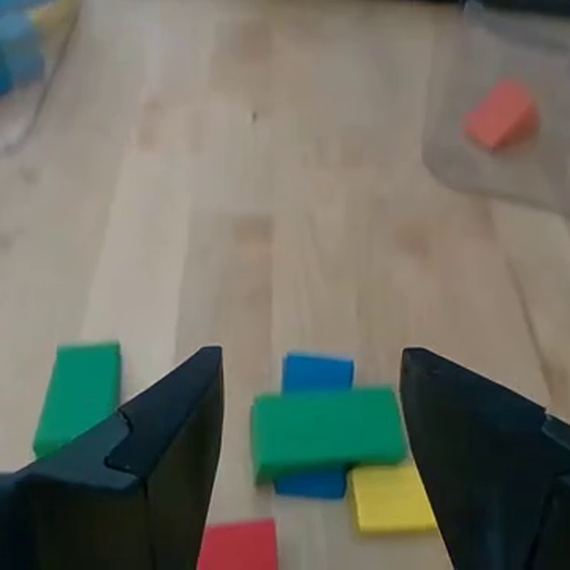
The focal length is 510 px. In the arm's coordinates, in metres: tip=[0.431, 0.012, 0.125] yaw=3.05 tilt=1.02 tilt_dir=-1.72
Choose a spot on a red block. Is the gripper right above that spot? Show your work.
Red block: at (238, 545)
Where the gripper would land: (266, 513)
Error right in the picture ≈ -0.010 m
Error up in the picture ≈ -0.010 m
Picture right, in the arm's axes = (cos(yaw), sin(yaw)) = (cos(3.05), sin(3.05)) = (-0.996, 0.091)
Picture up, in the arm's axes = (-sin(yaw), cos(yaw)) = (-0.091, -0.996)
Move = error right × picture right + error up × picture up = -0.010 × (-0.996, 0.091) + (-0.010) × (-0.091, -0.996) = (0.011, 0.009) m
New position = tip + move = (0.431, 0.012) + (0.011, 0.009) = (0.442, 0.021) m
Length of the move = √(0.011² + 0.009²) = 0.014 m
Lined up (within 0.02 m)? 0.014 < 0.02, so yes
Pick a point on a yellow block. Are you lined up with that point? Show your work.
Yellow block: at (385, 488)
Where the gripper would land: (266, 513)
Error right in the picture ≈ 0.049 m
Error up in the picture ≈ 0.014 m
Picture right, in the arm's axes = (cos(yaw), sin(yaw)) = (cos(3.05), sin(3.05)) = (-0.996, 0.091)
Picture up, in the arm's axes = (-sin(yaw), cos(yaw)) = (-0.091, -0.996)
Move = error right × picture right + error up × picture up = 0.049 × (-0.996, 0.091) + 0.014 × (-0.091, -0.996) = (-0.050, -0.009) m
New position = tip + move = (0.431, 0.012) + (-0.050, -0.009) = (0.381, 0.003) m
Length of the move = √((-0.050)² + (-0.009)²) = 0.051 m
Lined up (within 0.02 m)? 0.051 ≥ 0.02, so no
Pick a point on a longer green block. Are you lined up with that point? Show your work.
Longer green block: at (319, 429)
Where the gripper would land: (266, 513)
Error right in the picture ≈ 0.020 m
Error up in the picture ≈ 0.031 m
Picture right, in the arm's axes = (cos(yaw), sin(yaw)) = (cos(3.05), sin(3.05)) = (-0.996, 0.091)
Picture up, in the arm's axes = (-sin(yaw), cos(yaw)) = (-0.091, -0.996)
Move = error right × picture right + error up × picture up = 0.020 × (-0.996, 0.091) + 0.031 × (-0.091, -0.996) = (-0.023, -0.029) m
New position = tip + move = (0.431, 0.012) + (-0.023, -0.029) = (0.408, -0.017) m
Length of the move = √((-0.023)² + (-0.029)²) = 0.037 m
Lined up (within 0.02 m)? 0.037 ≥ 0.02, so no
